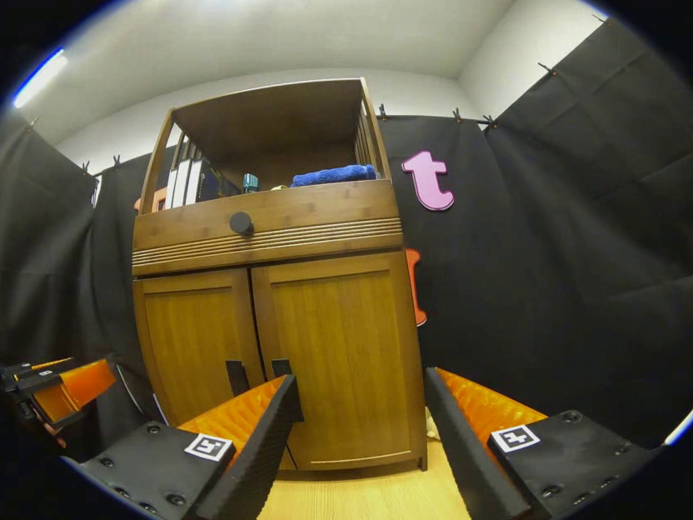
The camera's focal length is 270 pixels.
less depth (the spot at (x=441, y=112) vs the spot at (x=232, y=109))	The spot at (x=232, y=109).
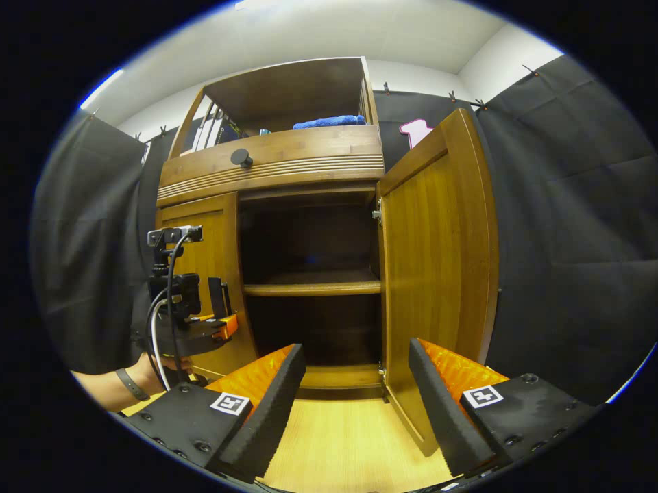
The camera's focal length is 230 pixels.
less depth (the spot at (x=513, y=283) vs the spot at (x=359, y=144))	The spot at (x=359, y=144).
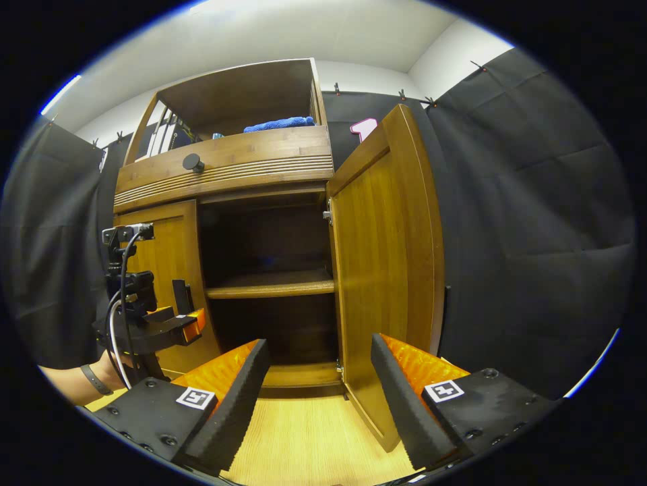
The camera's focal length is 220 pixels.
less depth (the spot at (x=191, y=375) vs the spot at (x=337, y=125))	The spot at (x=191, y=375).
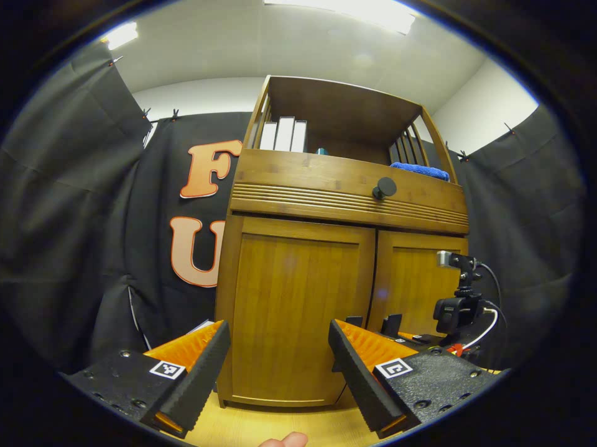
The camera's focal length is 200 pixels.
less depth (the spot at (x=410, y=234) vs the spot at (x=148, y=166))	The spot at (x=410, y=234).
